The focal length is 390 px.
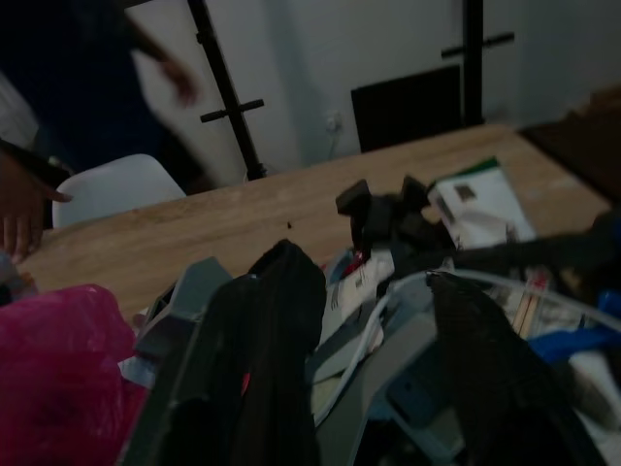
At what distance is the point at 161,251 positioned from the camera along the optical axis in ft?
1.978

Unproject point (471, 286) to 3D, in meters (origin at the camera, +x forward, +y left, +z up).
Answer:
(0.096, -0.039, -0.015)

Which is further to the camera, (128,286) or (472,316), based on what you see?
(128,286)

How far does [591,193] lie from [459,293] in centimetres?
49.1

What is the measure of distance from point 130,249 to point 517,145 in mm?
647

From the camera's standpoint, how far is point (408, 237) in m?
0.313

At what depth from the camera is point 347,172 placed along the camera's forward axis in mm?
673

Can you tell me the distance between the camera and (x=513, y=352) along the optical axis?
7.3 cm

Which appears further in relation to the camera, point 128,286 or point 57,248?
point 57,248

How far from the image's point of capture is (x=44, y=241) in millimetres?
748

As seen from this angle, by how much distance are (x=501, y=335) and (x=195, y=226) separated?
2.024 feet

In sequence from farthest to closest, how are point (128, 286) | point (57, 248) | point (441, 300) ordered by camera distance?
point (57, 248) > point (128, 286) > point (441, 300)

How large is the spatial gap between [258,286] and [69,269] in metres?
0.650

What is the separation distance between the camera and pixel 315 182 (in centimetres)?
67.9

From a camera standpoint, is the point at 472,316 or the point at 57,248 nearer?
the point at 472,316

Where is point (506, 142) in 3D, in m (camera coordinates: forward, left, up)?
(0.643, -0.322, 0.141)

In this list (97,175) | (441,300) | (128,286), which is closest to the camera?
(441,300)

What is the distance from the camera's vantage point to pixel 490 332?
78 millimetres

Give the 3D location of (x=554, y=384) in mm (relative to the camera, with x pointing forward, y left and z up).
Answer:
(69, -43, -28)

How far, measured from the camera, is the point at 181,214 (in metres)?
0.696

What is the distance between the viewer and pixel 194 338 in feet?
0.234

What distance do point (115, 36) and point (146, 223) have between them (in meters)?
0.512
